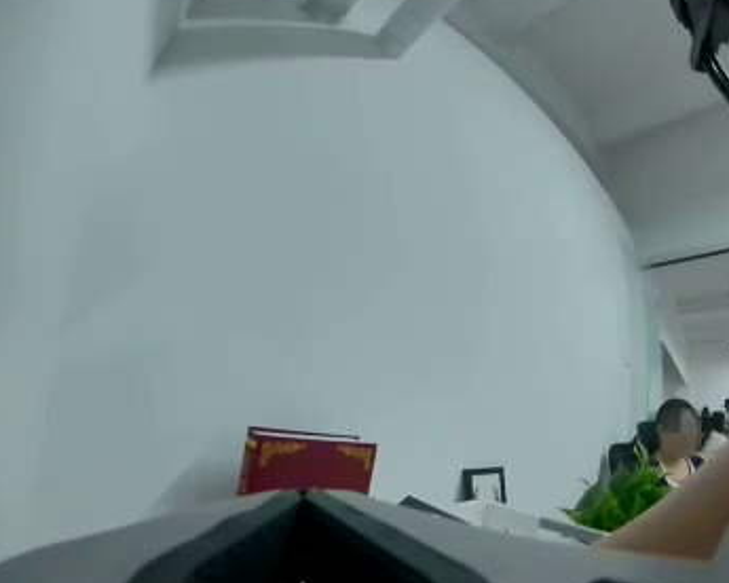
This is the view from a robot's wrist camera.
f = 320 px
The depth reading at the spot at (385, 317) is 602 millimetres.
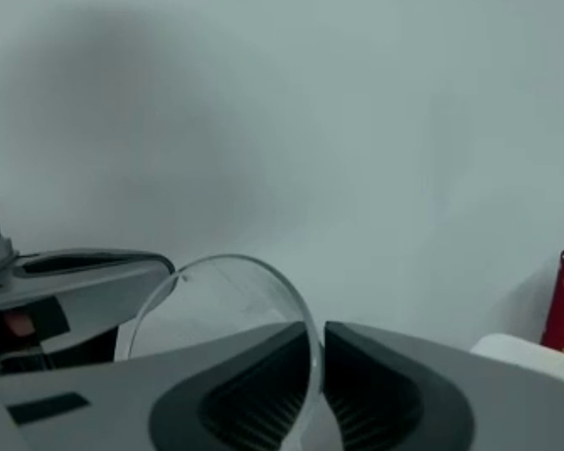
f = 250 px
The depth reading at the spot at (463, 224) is 430 millimetres.
